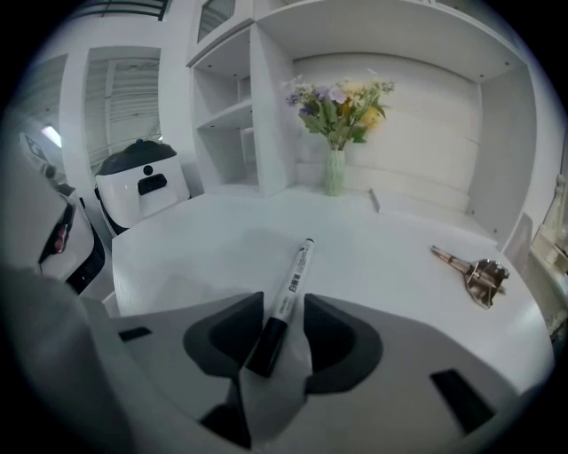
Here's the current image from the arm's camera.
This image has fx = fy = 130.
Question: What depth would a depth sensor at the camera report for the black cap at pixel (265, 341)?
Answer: 87 millimetres

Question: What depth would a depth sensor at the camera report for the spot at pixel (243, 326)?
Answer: 75 millimetres

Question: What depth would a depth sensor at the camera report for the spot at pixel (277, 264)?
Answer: 158 millimetres

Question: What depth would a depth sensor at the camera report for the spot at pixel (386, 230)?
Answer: 210 millimetres

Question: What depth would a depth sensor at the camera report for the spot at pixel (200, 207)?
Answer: 336 millimetres

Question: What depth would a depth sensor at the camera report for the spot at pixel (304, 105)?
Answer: 254 millimetres

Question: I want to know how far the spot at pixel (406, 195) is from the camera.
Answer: 357 millimetres

